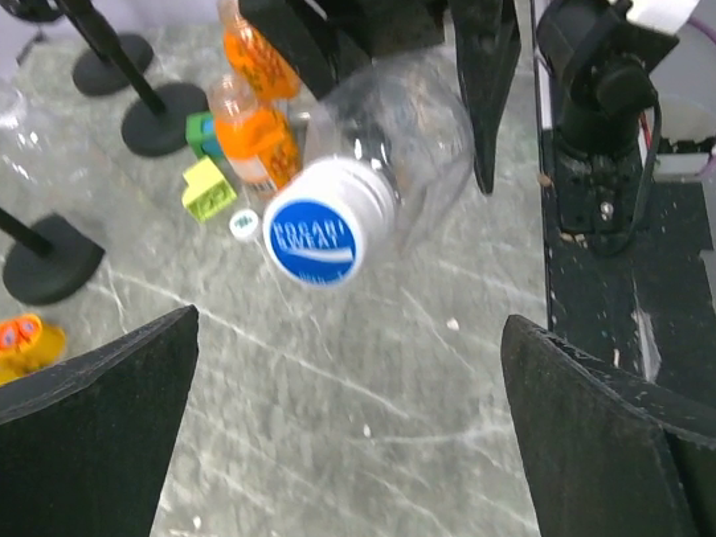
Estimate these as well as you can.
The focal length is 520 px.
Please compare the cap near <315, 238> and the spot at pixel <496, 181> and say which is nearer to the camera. the cap near <315, 238>
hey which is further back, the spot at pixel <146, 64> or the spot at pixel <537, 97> the spot at pixel <146, 64>
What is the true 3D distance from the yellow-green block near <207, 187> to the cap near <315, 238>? 15.8 in
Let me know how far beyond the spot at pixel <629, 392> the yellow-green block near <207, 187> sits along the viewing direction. 16.4 in
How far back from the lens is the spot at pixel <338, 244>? 5.2 in
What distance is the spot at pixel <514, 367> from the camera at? 5.3 in
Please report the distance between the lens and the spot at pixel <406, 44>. 9.7 in
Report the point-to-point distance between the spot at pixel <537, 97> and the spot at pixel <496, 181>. 4.4 in
